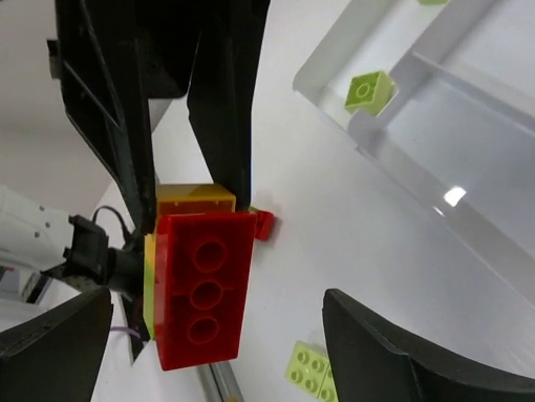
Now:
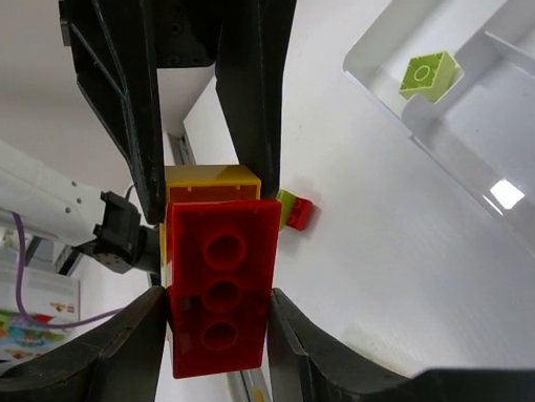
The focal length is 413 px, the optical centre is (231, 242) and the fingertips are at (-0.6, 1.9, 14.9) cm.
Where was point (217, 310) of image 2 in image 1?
[202, 308]
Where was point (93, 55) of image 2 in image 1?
[85, 86]
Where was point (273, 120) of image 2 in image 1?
[244, 143]
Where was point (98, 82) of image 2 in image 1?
[83, 112]
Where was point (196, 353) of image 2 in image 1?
[182, 347]
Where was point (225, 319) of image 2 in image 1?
[208, 316]
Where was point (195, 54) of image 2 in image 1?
[170, 87]
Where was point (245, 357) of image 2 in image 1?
[224, 349]
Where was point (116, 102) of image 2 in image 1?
[102, 128]
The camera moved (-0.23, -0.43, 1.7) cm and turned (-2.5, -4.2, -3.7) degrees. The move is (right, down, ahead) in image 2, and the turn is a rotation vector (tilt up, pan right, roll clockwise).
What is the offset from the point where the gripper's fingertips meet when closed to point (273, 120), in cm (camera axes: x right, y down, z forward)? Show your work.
Match in image 1: (244, 143)
Lens distortion: small
With the camera's turn undone = (244, 143) rotated by (2.5, 4.2, 3.7) degrees = (282, 125)
Parallax in x = 282 − 273 = 9 px, too small to triangulate
Depth by eye ≈ 13.4 cm
Right of the camera = (x − centre x) × depth / focal length = (273 − 231) × 13.4 / 413 = 1.4 cm
Down from the camera = (y − centre y) × depth / focal length = (120 − 242) × 13.4 / 413 = -4.0 cm
From the fingertips = (right, down, depth) − fingertips = (1.4, -4.0, 13.4) − (-0.6, 1.9, 14.9) = (2.0, -5.9, -1.5) cm
If I closed now, would that point be between the fingertips? no
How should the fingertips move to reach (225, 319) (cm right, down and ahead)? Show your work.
Match in image 1: (208, 316)
Lens distortion: small
With the camera's turn undone = (208, 316) rotated by (2.5, 4.2, 3.7) degrees = (234, 297)
Parallax in y = 297 − 319 = -22 px
Pixels from centre = 297 − 242 = 55 px
Depth = (focal length × move down − pixels from centre × move ahead) / parallax = (413 × (-0.43) − 55 × 1.7) / (-22) = (-177.59 − 93.5) / (-22) = -271.09 / (-22) = 12.3 cm
Right of the camera = (x − centre x) × depth / focal length = (225 − 231) × 12.3 / 413 = -0.2 cm
Down from the camera = (y − centre y) × depth / focal length = (319 − 242) × 12.3 / 413 = 2.3 cm
From the fingertips = (right, down, depth) − fingertips = (-0.2, 2.3, 12.3) − (-0.6, 1.9, 14.9) = (0.4, 0.4, -2.6) cm
If I closed now, would that point be between the fingertips? maybe
